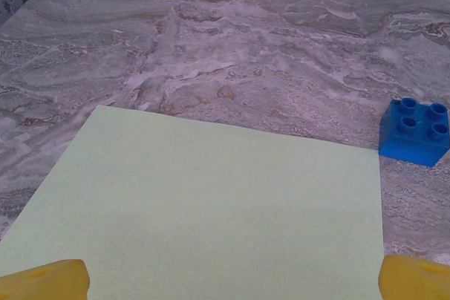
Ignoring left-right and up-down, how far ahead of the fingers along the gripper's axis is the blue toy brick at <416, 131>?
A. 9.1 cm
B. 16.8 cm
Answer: A
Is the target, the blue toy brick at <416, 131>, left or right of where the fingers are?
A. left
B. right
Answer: B
